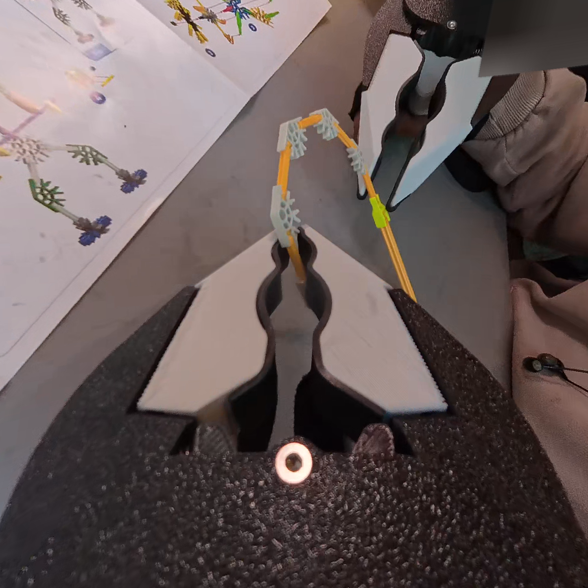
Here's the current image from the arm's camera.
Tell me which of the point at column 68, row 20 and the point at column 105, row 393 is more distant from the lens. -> the point at column 68, row 20
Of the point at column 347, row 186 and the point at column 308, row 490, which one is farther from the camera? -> the point at column 347, row 186
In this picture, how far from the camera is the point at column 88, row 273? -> 5.0 inches
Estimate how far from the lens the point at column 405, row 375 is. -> 2.9 inches
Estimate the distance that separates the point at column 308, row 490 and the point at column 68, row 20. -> 8.7 inches
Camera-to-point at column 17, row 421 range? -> 4.3 inches
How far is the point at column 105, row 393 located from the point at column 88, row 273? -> 3.1 inches
